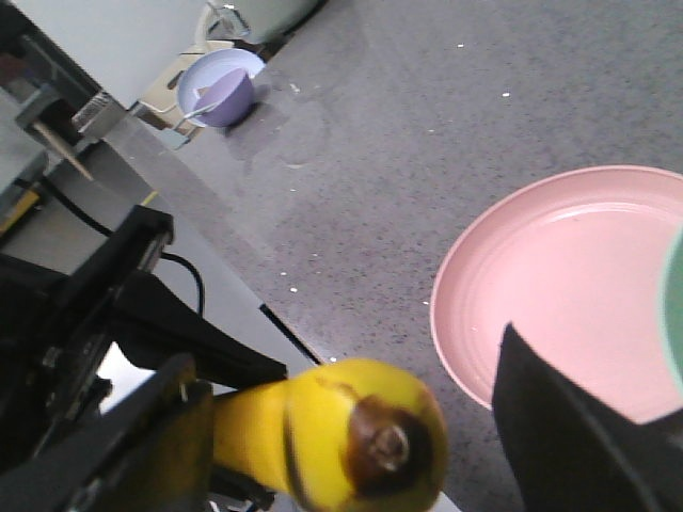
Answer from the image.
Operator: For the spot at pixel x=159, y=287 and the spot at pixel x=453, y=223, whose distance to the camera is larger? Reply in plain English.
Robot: Comparing the spot at pixel x=159, y=287 with the spot at pixel x=453, y=223, the object at greater depth is the spot at pixel x=453, y=223.
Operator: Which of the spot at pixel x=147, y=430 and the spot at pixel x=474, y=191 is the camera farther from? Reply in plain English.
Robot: Comparing the spot at pixel x=147, y=430 with the spot at pixel x=474, y=191, the object at greater depth is the spot at pixel x=474, y=191.
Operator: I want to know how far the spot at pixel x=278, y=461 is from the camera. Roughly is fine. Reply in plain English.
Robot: Along the camera's viewing axis, the spot at pixel x=278, y=461 is 13 centimeters out.
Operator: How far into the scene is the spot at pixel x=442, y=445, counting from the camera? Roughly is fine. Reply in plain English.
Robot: From the lens, the spot at pixel x=442, y=445 is about 10 centimeters away.
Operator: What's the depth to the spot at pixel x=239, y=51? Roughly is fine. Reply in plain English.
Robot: Looking through the camera, the spot at pixel x=239, y=51 is about 122 centimeters away.
